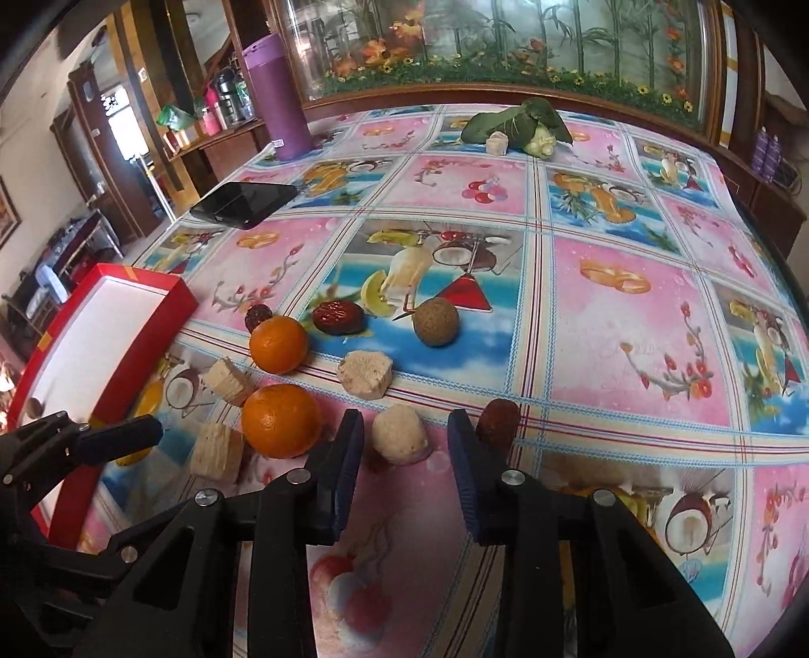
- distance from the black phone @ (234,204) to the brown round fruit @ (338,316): 257 mm
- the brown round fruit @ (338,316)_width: 19 mm
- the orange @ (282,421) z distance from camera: 109 mm
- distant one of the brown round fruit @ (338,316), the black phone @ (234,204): the black phone
